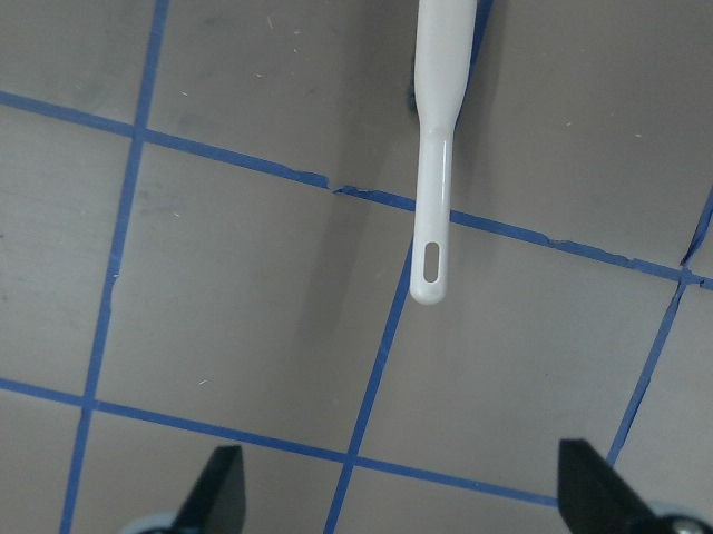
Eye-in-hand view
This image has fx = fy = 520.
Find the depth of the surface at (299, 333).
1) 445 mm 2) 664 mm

1) 445 mm

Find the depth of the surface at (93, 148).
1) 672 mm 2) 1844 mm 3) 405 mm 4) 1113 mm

3) 405 mm

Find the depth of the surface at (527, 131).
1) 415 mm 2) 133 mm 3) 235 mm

1) 415 mm

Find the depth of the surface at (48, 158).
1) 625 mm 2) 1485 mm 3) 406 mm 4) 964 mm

3) 406 mm

